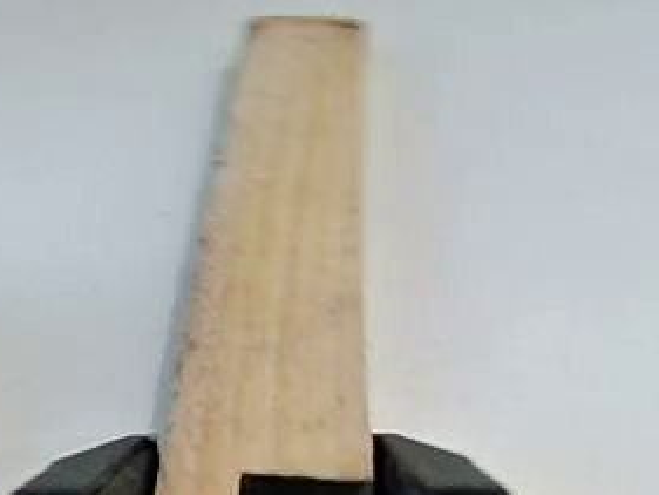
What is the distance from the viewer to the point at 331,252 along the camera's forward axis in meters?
0.114

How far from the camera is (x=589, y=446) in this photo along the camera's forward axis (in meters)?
0.103

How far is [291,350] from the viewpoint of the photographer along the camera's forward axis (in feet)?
0.326

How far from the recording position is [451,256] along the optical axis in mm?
130

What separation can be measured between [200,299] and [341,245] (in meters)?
0.024

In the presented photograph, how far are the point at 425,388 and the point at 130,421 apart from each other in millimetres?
46

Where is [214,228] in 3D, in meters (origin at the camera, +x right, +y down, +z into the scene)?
(-0.019, -0.003, 0.117)

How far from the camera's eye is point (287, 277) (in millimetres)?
110

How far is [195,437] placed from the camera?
87mm

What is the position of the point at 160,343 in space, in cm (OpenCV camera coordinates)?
(-2.8, 1.6, 11.6)

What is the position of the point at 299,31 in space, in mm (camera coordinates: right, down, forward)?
(-6, -41, 153)

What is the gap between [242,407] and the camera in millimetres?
91

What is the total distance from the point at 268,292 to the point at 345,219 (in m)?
0.017

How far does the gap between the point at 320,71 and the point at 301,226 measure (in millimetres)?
38

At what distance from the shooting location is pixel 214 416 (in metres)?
0.090

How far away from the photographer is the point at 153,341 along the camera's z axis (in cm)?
11.6
